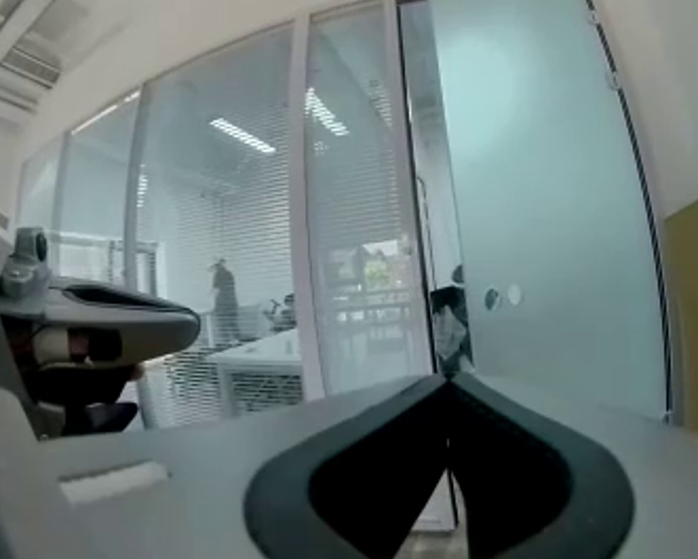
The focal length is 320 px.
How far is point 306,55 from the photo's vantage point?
1.189m

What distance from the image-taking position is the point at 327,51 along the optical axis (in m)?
1.157

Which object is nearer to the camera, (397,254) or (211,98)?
(397,254)

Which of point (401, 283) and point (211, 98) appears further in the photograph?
point (211, 98)

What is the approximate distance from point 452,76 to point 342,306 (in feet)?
2.792

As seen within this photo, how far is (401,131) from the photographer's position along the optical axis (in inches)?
41.48

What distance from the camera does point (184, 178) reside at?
1457 millimetres

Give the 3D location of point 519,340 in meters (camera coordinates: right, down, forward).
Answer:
(0.334, 0.136, 0.580)

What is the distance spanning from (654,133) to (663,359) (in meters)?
0.815

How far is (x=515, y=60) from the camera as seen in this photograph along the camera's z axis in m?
0.593

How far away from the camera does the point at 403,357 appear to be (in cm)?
110.9

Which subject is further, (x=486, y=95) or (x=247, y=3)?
(x=247, y=3)

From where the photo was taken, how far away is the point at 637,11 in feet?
1.981

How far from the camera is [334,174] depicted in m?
1.163

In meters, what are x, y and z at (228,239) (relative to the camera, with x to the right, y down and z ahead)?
(-0.502, -0.154, 1.356)

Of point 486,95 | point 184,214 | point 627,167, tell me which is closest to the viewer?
point 486,95

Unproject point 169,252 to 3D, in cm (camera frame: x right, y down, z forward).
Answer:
(-84.6, -10.3, 150.6)

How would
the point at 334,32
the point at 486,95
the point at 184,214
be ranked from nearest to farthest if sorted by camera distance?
the point at 486,95 → the point at 334,32 → the point at 184,214

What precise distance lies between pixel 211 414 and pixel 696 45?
7.799 feet

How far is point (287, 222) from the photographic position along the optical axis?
123.6 centimetres

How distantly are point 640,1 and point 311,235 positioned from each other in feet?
5.464

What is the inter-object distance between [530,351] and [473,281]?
0.222 m

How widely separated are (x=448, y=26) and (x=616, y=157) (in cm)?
73.0
